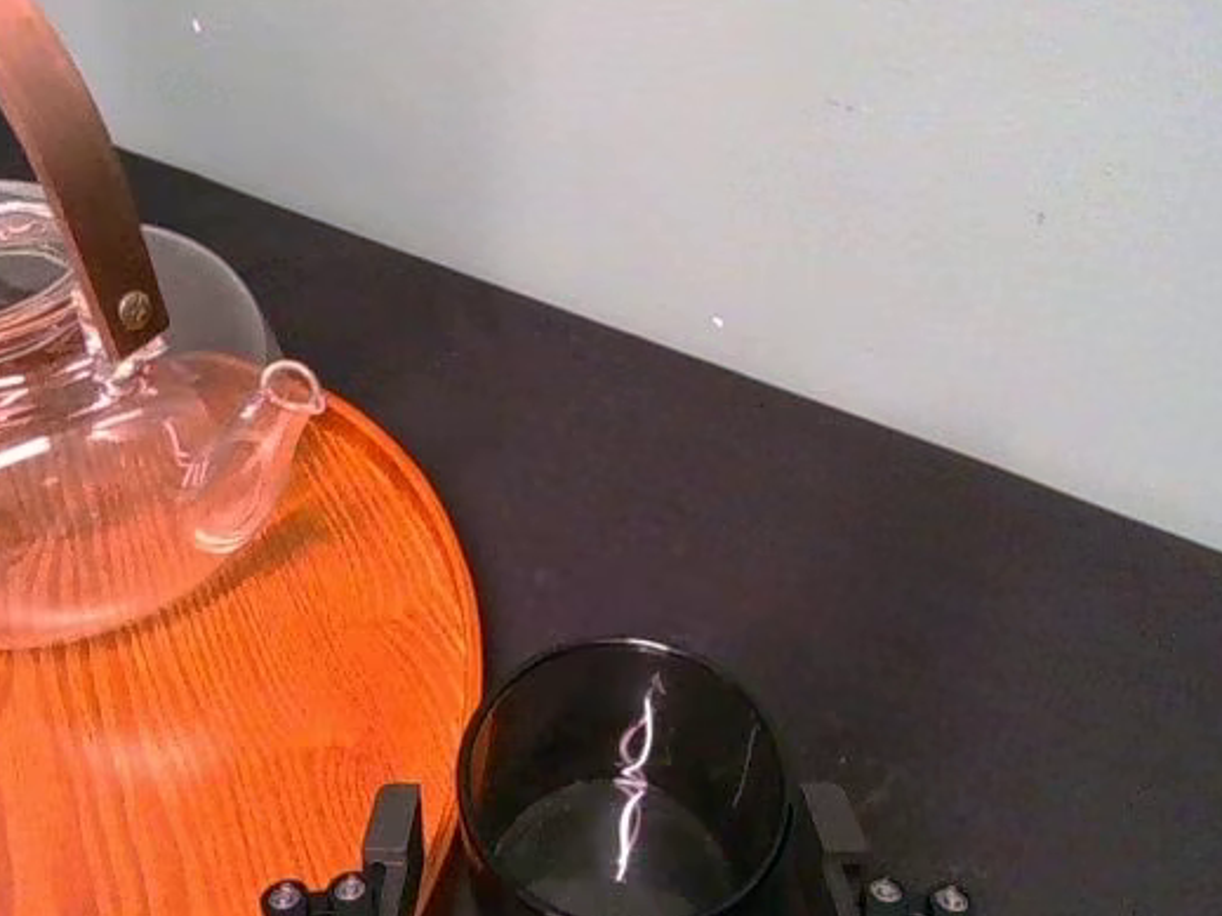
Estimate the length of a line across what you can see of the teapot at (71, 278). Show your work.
Physical size ≈ 14.7 cm
Edges: (71, 64), (71, 639)
Apparent size = 639 - 64 = 575 px
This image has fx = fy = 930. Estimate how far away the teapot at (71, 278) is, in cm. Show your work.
Distance = focal length × physical size / apparent size = 930 × 14.7 / 575 = 23.8 cm
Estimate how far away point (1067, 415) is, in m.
0.319
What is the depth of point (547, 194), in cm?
38.5
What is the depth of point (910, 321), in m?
0.330
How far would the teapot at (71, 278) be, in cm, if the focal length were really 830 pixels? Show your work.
Distance = focal length × physical size / apparent size = 830 × 14.7 / 575 = 21.2 cm
